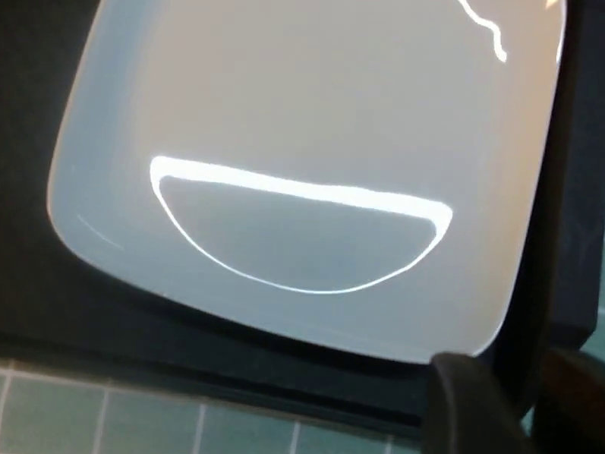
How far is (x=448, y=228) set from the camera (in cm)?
36.3

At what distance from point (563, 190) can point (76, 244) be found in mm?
245

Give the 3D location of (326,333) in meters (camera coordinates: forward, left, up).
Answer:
(0.339, -0.011, -0.052)

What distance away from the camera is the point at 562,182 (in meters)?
0.362

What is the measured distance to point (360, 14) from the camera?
0.377 m

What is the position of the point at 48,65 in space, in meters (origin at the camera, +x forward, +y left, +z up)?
(0.355, 0.134, 0.085)

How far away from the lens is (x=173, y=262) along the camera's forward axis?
1.120ft

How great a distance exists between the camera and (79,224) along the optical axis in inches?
12.85

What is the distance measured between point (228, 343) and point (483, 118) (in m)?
0.182

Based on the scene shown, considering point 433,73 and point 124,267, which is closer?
point 124,267

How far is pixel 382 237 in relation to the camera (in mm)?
360

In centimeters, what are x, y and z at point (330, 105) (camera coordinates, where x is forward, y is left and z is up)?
(37.1, -1.5, 6.5)

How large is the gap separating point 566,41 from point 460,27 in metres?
0.059

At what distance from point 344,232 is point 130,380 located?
5.16 inches

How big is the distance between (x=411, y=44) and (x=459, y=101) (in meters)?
0.041

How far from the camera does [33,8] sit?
35.8cm

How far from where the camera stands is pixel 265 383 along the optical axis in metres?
0.348

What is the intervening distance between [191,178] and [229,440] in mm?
134

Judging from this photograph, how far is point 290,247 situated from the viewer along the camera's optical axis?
356mm
